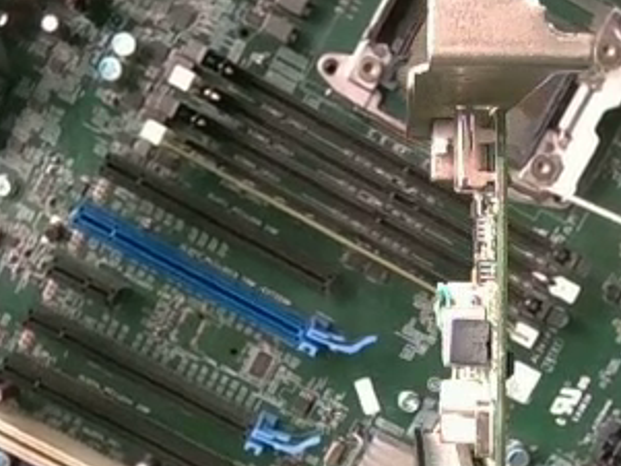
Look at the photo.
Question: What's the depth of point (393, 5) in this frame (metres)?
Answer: Roughly 0.287 metres from the viewpoint.

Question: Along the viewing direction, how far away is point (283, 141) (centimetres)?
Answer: That's 29.5 centimetres.

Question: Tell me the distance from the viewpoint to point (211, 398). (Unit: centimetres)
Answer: 29.8 centimetres.

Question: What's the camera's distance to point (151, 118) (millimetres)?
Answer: Maybe 301 millimetres.

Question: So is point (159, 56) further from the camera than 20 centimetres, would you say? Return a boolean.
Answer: true

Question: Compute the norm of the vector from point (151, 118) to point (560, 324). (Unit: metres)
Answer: Looks like 0.163 metres.

